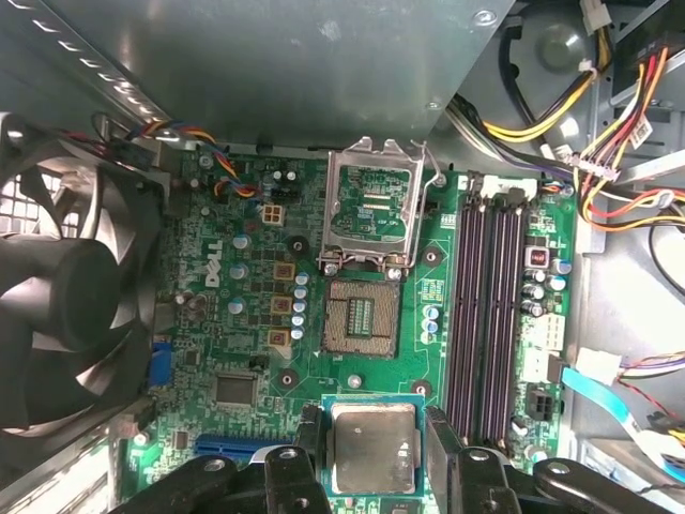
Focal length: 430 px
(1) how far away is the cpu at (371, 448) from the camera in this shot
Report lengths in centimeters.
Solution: 15.2 centimeters.
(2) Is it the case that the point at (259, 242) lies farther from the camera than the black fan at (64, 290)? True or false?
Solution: True.
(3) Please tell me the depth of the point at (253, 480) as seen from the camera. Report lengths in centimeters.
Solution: Roughly 10.5 centimeters.
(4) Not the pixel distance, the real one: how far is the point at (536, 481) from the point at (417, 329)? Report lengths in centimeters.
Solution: About 13.4 centimeters.
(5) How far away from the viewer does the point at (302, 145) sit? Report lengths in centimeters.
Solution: It's about 23.7 centimeters away.
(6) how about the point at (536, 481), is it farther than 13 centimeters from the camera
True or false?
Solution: False.
